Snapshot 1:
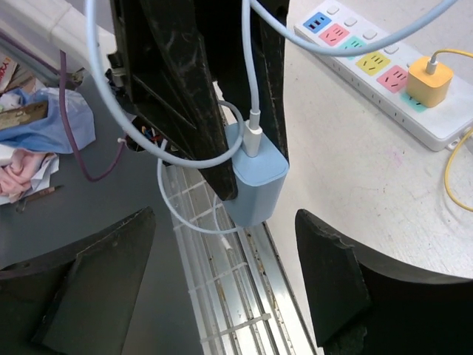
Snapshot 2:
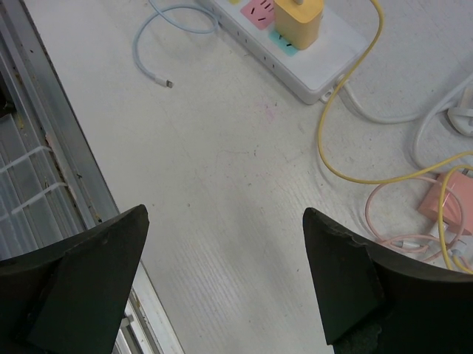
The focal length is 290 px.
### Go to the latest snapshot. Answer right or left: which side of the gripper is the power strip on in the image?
Right.

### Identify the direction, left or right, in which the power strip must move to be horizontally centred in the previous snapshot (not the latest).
Left.

